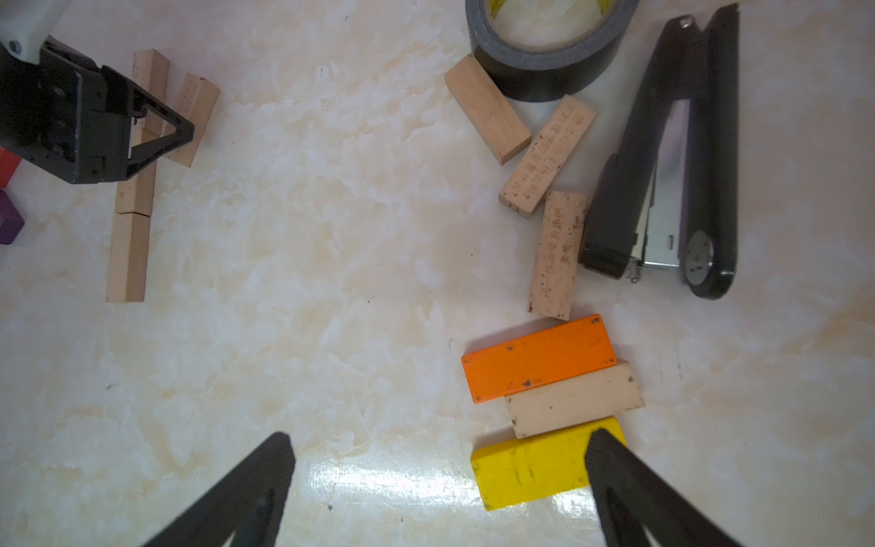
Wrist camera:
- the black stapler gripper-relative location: 14.0 cm to the right; 6.6 cm up; 12.3 cm forward
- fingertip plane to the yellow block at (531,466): 5.4 cm
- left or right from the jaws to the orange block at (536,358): right
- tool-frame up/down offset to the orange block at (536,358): 4.1 cm down
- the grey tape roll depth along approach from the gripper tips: 16.5 cm
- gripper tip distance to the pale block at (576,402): 12.3 cm
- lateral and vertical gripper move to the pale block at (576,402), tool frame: 8.4 cm to the right; 5.7 cm down
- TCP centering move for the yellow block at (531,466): 5.7 cm to the right; 9.0 cm down
